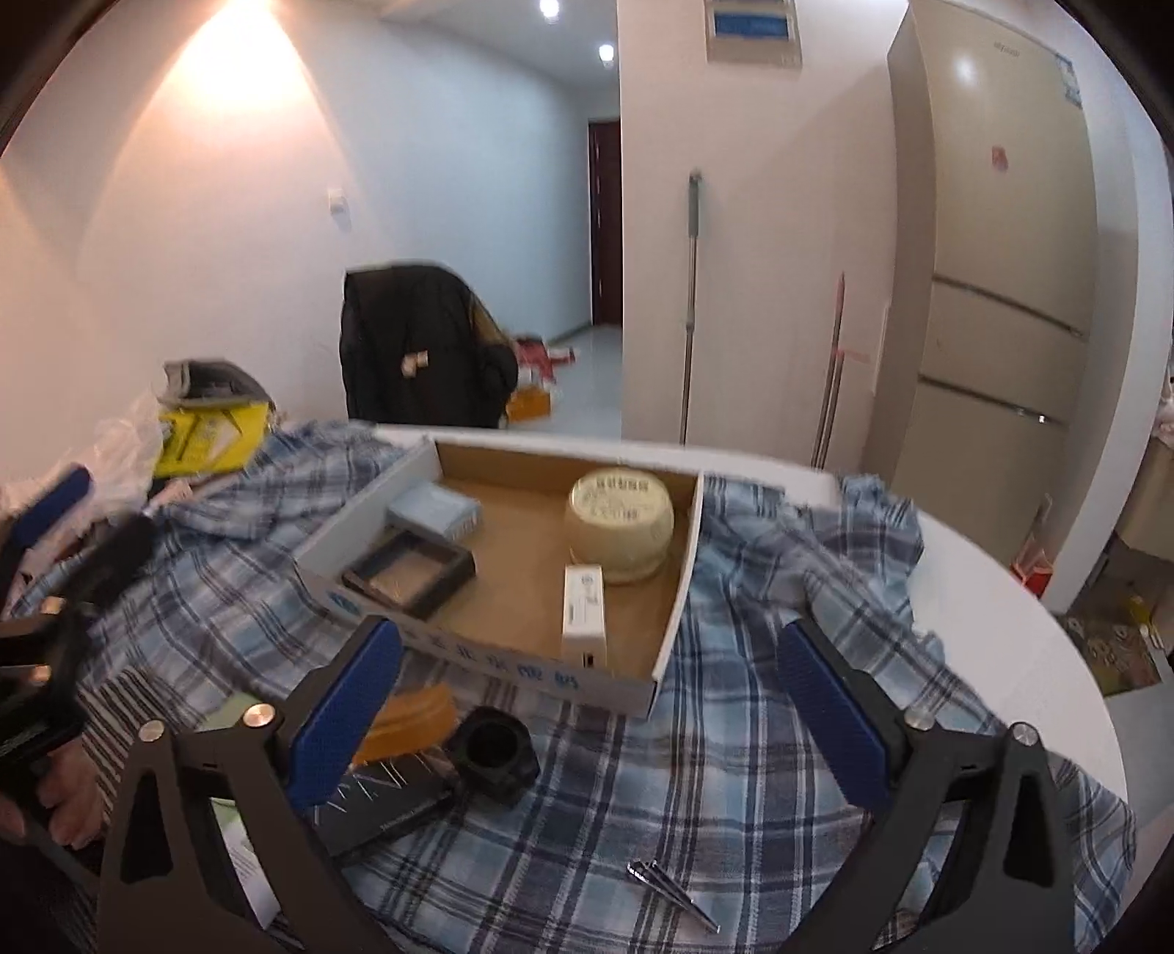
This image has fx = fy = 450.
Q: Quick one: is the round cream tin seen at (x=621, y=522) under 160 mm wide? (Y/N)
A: Y.
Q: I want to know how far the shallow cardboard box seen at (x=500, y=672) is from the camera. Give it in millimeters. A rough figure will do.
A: Approximately 223 mm.
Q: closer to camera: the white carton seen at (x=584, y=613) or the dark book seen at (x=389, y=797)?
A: The dark book.
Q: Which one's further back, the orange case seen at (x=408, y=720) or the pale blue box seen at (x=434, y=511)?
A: The pale blue box.
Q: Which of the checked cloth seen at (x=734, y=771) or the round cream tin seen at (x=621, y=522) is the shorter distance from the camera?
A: The checked cloth.
